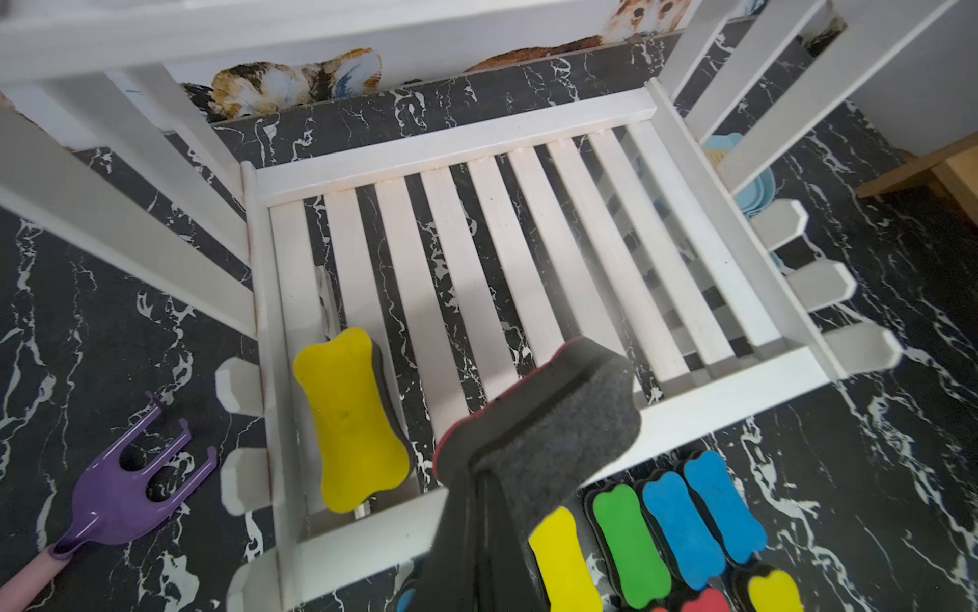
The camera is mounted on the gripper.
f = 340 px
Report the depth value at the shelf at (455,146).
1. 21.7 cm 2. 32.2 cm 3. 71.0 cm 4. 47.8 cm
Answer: 1
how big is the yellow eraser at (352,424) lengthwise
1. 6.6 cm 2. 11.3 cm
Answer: 1
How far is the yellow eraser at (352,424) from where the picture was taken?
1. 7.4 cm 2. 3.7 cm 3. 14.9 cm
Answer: 3
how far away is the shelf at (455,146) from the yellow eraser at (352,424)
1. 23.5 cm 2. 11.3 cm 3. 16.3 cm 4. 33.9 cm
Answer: 3
